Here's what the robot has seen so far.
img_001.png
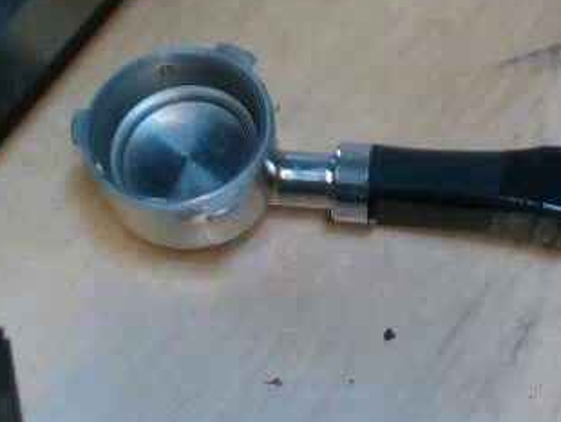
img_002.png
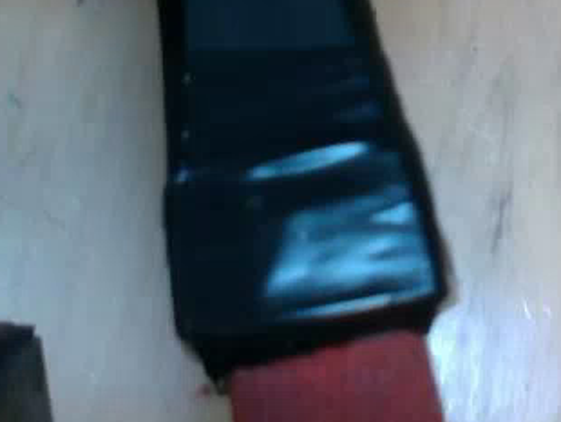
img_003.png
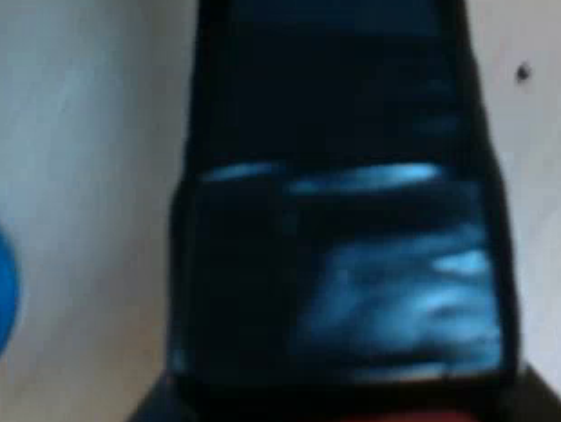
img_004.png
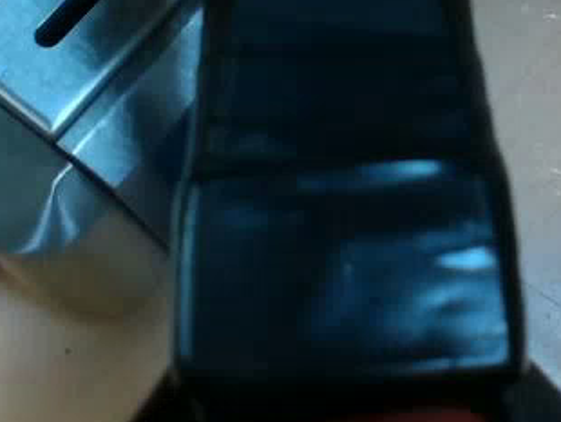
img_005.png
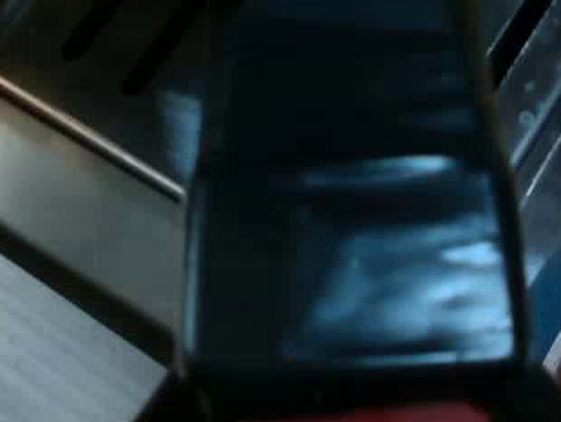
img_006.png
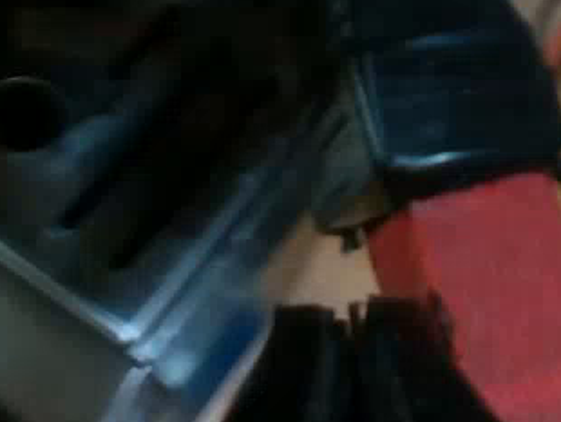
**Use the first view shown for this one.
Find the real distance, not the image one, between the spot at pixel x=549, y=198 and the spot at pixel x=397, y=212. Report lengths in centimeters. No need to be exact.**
The straight-line distance between the spot at pixel x=549, y=198 and the spot at pixel x=397, y=212 is 5 cm.

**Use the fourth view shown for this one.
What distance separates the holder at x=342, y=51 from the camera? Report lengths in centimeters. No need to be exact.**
From the lens, the holder at x=342, y=51 is about 9 cm away.

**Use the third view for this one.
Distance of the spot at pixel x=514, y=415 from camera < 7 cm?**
No.

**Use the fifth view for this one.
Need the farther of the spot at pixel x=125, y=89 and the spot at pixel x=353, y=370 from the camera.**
Of the spot at pixel x=125, y=89 and the spot at pixel x=353, y=370, the camera is farther from the spot at pixel x=125, y=89.

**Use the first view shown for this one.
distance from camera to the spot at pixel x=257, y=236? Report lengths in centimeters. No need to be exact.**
The estimated depth of the spot at pixel x=257, y=236 from the camera is 37 cm.

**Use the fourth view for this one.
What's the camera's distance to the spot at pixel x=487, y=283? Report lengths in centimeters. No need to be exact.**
By my estimate, the spot at pixel x=487, y=283 is 8 cm from the camera.

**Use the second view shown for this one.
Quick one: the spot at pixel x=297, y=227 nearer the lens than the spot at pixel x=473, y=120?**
Yes.

